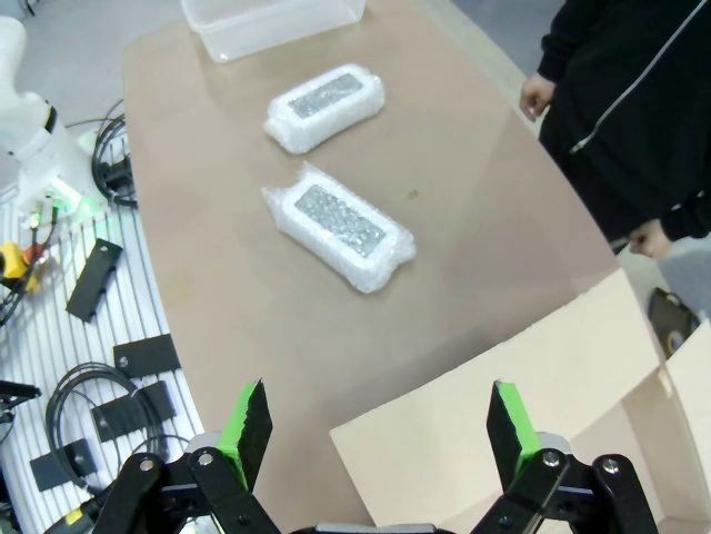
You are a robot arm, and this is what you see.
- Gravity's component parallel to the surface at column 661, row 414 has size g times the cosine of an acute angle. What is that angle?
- approximately 5°
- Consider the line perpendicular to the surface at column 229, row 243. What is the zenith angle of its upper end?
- approximately 0°
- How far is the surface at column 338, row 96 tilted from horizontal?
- approximately 5°
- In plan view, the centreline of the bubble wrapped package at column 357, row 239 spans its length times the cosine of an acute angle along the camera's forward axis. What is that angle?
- approximately 54°
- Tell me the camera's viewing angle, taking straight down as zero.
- approximately 21°
